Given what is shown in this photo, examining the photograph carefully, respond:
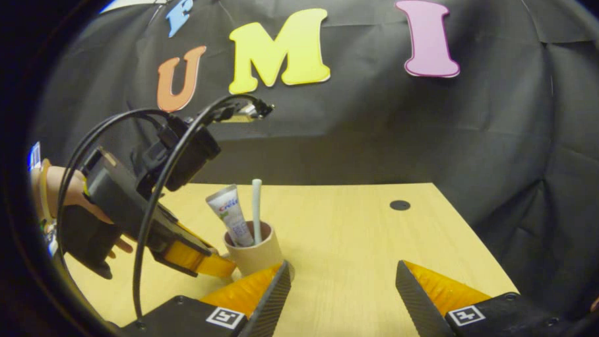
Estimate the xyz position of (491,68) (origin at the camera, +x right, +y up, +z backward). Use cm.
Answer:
(52.4, 36.4, -38.1)

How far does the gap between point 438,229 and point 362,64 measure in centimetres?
50.3

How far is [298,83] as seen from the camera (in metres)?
0.596

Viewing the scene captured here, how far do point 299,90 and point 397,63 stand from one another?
286 mm

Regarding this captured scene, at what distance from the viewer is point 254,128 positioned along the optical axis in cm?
68.2

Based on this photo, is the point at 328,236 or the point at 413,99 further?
the point at 413,99

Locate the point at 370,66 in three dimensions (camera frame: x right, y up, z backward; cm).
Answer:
(17.5, 31.8, -50.9)

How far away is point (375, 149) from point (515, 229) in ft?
2.045

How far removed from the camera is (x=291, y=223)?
461 millimetres

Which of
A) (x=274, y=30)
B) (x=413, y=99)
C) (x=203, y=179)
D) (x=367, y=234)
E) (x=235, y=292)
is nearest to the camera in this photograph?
(x=235, y=292)

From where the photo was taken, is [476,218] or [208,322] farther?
[476,218]

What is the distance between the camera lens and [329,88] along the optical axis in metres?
0.566

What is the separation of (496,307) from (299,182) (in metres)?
0.658

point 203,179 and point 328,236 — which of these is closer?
point 328,236

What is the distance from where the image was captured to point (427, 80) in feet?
1.539

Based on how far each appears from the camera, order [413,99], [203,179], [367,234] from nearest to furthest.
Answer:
1. [367,234]
2. [413,99]
3. [203,179]

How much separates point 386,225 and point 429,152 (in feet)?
0.993

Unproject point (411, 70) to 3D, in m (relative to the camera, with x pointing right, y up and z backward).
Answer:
(0.281, 0.311, -0.474)

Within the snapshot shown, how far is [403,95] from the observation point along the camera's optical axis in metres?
0.506

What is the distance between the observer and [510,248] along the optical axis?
1.449 ft

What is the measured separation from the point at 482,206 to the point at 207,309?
779 millimetres

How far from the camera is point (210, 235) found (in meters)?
0.426

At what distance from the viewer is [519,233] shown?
0.417 m
